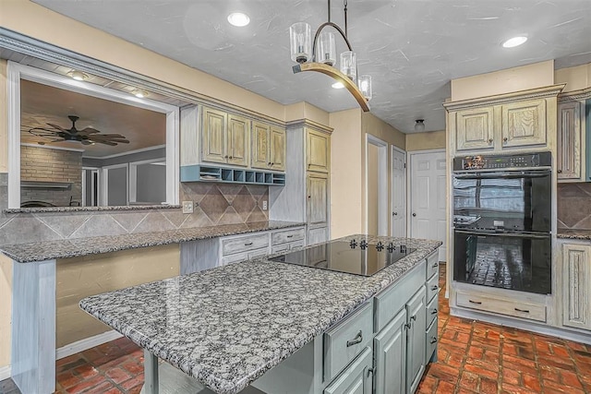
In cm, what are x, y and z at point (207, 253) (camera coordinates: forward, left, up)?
(292, 84, -54)

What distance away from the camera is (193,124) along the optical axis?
118 inches

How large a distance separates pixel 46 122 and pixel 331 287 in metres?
2.83

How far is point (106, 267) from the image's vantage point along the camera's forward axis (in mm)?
2541

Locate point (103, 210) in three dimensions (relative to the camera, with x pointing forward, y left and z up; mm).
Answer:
(2514, 1573, -114)

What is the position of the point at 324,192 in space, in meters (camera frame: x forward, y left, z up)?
(4.24, -0.40, 0.06)

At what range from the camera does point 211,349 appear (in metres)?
0.71

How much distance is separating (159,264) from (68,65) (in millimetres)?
1739

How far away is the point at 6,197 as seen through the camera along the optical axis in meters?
2.00

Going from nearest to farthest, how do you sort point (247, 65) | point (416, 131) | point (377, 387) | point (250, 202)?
1. point (377, 387)
2. point (247, 65)
3. point (250, 202)
4. point (416, 131)

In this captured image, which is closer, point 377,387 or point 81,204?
point 377,387

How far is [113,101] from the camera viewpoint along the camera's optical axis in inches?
107

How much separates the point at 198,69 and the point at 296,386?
2.89 m

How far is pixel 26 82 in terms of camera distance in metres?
2.15

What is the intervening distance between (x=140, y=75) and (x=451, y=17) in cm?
238

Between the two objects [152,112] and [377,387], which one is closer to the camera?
[377,387]

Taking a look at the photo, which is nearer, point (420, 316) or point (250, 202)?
point (420, 316)

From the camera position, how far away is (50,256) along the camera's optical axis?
5.75ft

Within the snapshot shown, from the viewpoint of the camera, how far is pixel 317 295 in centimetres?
109

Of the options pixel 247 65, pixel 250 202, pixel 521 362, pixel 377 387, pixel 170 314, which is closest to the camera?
pixel 170 314

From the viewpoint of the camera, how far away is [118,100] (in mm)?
2650

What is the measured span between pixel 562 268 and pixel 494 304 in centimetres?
64

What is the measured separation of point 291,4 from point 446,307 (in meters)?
3.28
